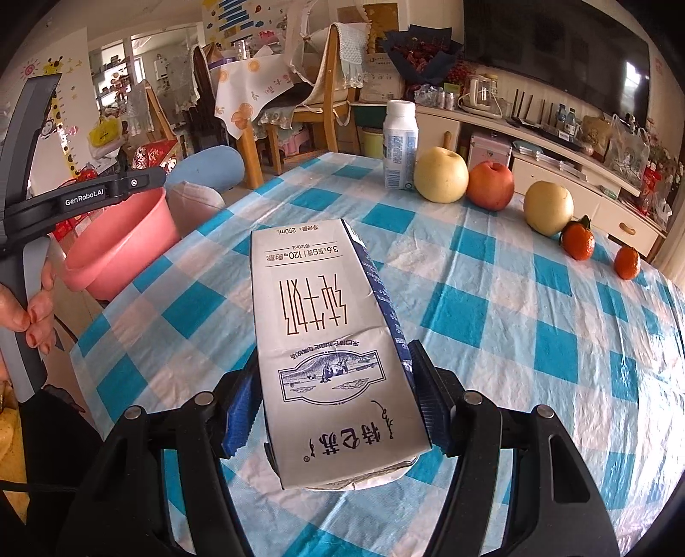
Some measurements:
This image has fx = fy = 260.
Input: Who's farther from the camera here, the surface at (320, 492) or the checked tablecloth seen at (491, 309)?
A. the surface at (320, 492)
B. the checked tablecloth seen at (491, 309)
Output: B. the checked tablecloth seen at (491, 309)
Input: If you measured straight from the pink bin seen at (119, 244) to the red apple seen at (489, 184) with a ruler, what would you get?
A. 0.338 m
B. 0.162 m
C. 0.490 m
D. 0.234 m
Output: C. 0.490 m
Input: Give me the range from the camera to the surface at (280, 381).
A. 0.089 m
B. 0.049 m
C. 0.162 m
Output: A. 0.089 m
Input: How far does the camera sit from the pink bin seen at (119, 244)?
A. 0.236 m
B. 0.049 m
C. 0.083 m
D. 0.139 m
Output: A. 0.236 m
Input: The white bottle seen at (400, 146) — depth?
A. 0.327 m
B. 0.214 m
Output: A. 0.327 m
